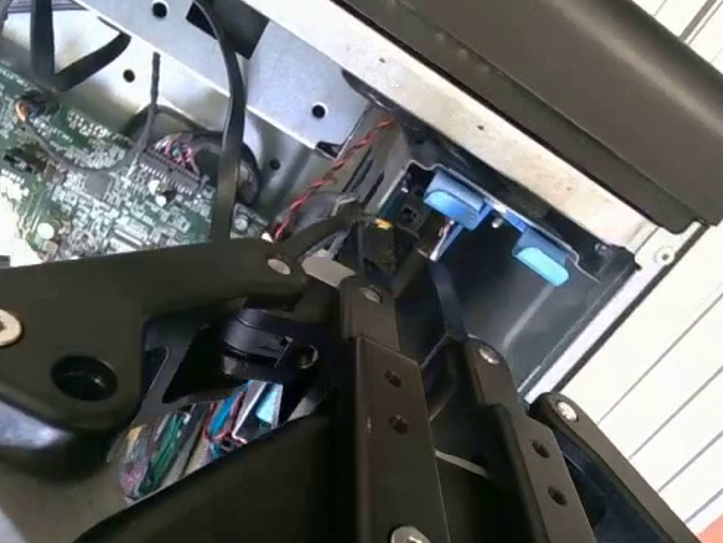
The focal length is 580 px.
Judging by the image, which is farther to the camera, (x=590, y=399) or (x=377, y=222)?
(x=590, y=399)

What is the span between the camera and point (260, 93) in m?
0.205

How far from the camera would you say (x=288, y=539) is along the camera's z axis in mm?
66

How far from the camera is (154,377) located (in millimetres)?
90

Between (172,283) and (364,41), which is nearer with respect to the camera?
(172,283)

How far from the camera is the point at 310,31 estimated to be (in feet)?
0.433

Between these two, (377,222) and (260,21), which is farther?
(260,21)

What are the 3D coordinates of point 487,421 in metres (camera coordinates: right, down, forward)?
(0.022, 0.026, 0.098)

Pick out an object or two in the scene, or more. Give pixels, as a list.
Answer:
- black wire connector [380,244]

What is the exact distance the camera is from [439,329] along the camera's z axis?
0.128 metres

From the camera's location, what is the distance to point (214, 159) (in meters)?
0.291

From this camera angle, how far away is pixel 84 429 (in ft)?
0.205

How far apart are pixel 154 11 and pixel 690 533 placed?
20.7 centimetres

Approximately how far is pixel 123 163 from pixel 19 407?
257 mm

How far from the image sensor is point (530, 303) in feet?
0.686

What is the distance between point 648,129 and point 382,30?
0.068 m

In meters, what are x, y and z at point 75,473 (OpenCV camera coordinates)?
(-0.033, 0.023, 0.066)

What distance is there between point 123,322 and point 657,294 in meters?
0.339
